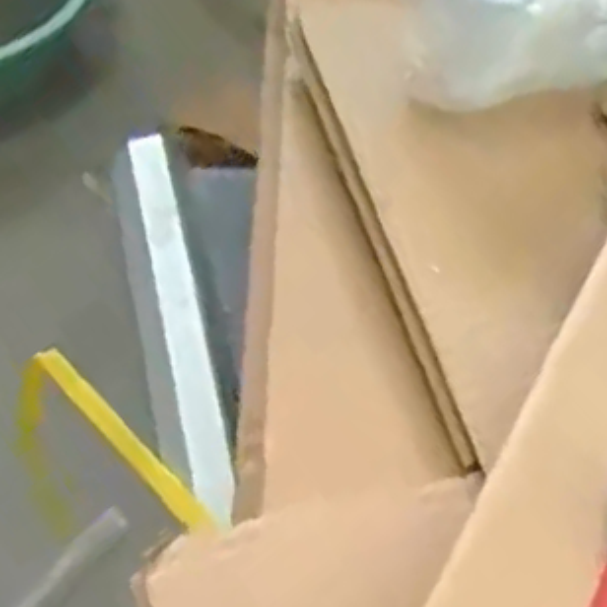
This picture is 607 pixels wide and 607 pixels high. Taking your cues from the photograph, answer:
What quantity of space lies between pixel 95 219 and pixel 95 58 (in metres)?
0.26

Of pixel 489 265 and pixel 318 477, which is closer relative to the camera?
pixel 318 477

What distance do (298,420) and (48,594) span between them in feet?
2.02

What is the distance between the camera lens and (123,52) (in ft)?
3.92

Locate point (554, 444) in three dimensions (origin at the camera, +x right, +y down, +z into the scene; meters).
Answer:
(0.072, 0.040, 0.321)

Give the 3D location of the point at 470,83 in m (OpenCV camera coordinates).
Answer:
(0.060, -0.079, 0.395)

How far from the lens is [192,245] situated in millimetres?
485

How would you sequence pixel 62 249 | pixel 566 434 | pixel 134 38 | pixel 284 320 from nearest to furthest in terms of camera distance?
1. pixel 566 434
2. pixel 284 320
3. pixel 62 249
4. pixel 134 38

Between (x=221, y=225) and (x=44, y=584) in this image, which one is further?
(x=44, y=584)

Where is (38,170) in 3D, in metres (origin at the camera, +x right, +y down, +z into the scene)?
(-0.344, -0.173, 1.426)

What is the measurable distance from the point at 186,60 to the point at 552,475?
3.267 ft

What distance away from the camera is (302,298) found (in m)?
0.39

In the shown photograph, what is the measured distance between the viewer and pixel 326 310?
14.91 inches

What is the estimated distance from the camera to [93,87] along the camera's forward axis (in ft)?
3.98

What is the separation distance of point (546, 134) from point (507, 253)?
0.07 metres

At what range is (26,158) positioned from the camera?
1363mm

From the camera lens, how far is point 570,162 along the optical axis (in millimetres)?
432

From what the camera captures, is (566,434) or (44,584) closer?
(566,434)

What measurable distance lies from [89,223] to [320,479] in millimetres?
704

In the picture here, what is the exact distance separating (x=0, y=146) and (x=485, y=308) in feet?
3.48

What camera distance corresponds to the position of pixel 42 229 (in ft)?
3.33

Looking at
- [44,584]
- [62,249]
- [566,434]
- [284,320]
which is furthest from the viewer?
[62,249]

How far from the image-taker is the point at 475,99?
0.40 m
